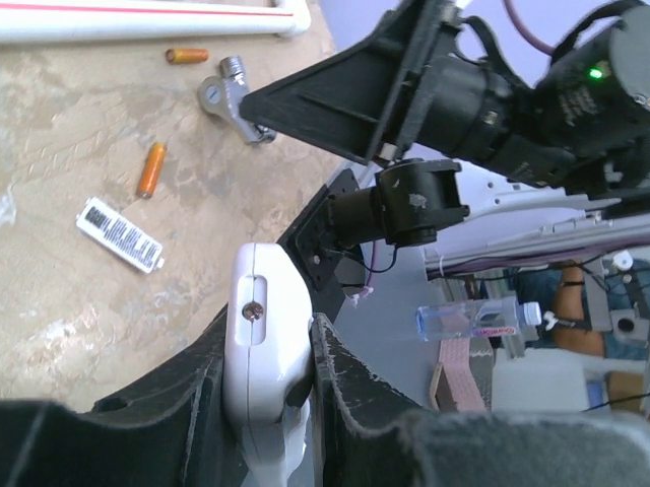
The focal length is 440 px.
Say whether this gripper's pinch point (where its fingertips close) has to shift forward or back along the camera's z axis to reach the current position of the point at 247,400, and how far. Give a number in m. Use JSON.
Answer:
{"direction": "back", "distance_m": 0.072}

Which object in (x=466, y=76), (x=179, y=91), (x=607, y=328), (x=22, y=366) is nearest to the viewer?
(x=22, y=366)

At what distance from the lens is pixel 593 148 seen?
241mm

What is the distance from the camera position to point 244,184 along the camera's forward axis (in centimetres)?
39.8

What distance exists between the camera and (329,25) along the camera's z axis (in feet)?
2.252

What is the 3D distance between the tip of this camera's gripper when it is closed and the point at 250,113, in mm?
142

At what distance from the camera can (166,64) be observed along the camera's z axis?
339mm

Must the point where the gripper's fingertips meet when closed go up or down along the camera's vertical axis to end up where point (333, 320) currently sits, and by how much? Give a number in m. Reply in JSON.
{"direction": "down", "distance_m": 0.061}

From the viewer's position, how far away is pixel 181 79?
35.1cm

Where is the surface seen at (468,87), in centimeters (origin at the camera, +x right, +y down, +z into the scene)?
(8.4, -9.2, 26.2)

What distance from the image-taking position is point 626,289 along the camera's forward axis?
74.2 cm

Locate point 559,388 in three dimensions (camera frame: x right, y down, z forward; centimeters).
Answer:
(138.0, 85.7, 263.2)

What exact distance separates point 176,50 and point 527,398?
2.867 m

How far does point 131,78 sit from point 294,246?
8.41 inches

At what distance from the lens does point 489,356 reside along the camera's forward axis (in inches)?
35.89

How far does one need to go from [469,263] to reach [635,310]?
0.892 feet

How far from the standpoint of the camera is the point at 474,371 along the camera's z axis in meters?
0.810

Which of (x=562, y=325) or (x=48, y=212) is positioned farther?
(x=562, y=325)

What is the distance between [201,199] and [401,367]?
422 mm

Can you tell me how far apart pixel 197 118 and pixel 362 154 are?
18.0 centimetres

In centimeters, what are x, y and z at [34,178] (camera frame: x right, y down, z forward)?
(-16.2, -3.7, 23.3)

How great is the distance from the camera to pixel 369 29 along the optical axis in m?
0.675

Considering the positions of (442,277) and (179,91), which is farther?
(442,277)

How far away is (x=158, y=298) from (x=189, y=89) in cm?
17.8

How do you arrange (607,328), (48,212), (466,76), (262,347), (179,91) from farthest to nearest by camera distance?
1. (607,328)
2. (179,91)
3. (466,76)
4. (48,212)
5. (262,347)

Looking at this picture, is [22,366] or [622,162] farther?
[622,162]

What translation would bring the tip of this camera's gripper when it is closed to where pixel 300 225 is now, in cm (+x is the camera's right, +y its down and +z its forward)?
(-1.1, -4.4, 31.8)
